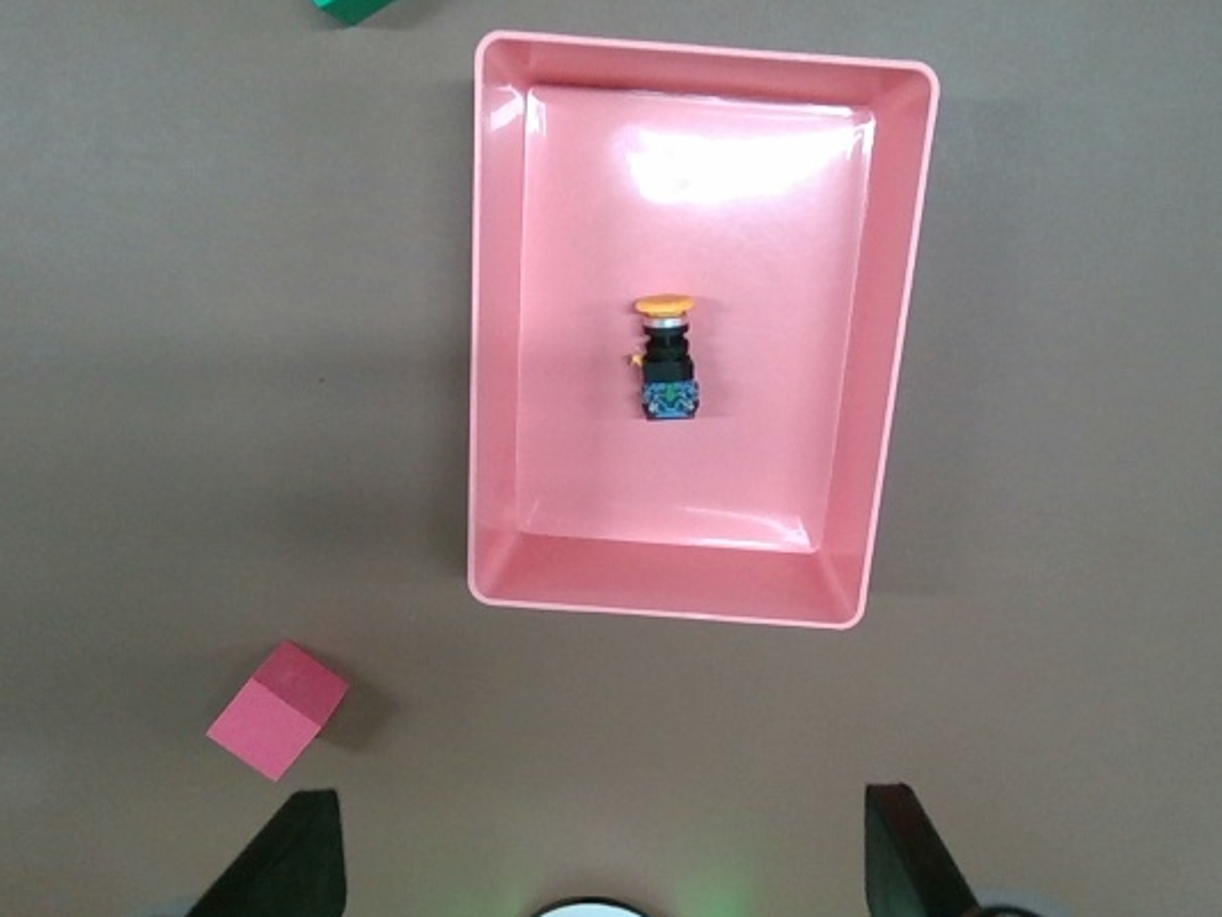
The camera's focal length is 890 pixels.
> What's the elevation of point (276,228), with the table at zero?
0 mm
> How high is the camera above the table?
598 mm
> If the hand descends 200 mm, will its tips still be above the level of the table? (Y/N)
Y
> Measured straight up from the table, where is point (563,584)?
73 mm
